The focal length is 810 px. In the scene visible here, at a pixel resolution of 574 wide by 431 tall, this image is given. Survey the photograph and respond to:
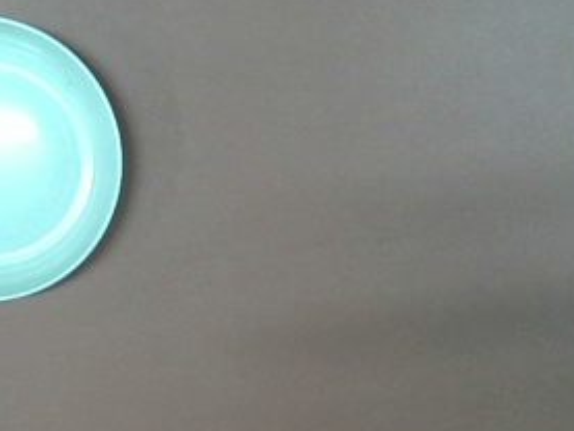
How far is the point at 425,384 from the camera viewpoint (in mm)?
626

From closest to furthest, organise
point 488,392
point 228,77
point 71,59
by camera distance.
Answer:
point 71,59 → point 228,77 → point 488,392

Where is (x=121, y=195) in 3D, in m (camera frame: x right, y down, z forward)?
(-0.122, -0.014, 0.582)

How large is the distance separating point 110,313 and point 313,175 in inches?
7.15

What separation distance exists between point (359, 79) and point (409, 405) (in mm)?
247

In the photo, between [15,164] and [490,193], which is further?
[490,193]

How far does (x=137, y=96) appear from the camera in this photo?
1.898 feet

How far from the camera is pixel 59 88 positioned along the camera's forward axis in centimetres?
56.3

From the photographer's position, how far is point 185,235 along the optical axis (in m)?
0.591

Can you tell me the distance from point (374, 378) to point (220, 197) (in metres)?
0.181

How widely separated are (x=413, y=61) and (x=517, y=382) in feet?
0.836

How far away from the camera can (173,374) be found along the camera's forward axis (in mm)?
598

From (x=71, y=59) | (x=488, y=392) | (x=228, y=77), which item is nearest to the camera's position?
(x=71, y=59)

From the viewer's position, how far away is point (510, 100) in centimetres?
61.7

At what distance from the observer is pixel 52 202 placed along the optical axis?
1.865 feet

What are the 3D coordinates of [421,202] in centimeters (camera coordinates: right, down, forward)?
(9.6, -0.8, 61.4)

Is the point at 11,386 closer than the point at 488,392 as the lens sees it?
Yes

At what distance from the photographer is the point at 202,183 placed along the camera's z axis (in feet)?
1.935

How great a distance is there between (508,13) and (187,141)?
244 millimetres

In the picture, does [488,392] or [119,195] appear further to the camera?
[488,392]

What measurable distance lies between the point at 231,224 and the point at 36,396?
0.651ft

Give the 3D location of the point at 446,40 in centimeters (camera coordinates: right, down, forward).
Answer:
(11.0, -12.3, 60.7)

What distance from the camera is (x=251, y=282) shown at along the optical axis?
60.1cm
